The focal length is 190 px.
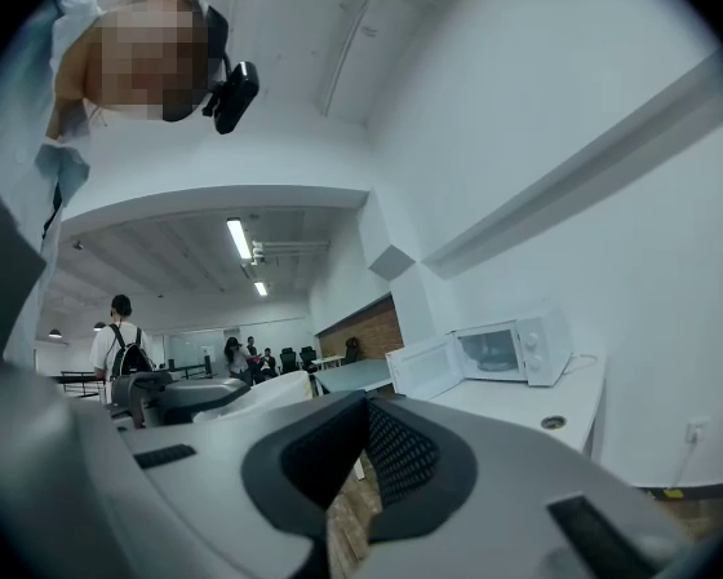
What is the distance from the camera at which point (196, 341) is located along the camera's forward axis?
14.317 feet

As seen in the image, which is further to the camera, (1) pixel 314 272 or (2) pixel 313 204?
(1) pixel 314 272

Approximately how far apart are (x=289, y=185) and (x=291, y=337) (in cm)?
479.5

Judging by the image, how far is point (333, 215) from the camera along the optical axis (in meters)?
2.834

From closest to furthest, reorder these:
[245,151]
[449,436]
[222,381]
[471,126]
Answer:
[449,436]
[222,381]
[471,126]
[245,151]

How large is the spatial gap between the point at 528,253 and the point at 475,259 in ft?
0.970

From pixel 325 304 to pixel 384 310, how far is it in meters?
1.955

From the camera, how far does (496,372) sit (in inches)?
25.49

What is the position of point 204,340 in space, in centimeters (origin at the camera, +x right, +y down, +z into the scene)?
(-431.7, 136.4, 445.5)

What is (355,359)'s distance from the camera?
2.794 meters

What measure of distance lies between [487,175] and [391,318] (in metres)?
1.465

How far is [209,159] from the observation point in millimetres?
996

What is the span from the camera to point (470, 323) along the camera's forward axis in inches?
41.49

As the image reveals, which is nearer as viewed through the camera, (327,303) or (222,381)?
(222,381)

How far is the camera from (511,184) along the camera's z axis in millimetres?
614

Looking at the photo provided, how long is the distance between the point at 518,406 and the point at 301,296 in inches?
222.64

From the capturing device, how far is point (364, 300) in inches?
83.93

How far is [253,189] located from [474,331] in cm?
147.5

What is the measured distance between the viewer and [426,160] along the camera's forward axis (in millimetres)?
1024

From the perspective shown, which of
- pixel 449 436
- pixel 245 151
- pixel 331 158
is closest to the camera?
pixel 449 436

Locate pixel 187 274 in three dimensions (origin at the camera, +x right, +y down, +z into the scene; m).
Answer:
(-4.036, -0.377, 3.698)

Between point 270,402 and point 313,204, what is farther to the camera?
point 313,204

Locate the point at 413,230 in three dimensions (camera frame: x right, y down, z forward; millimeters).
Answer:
(338, -384, 1221)
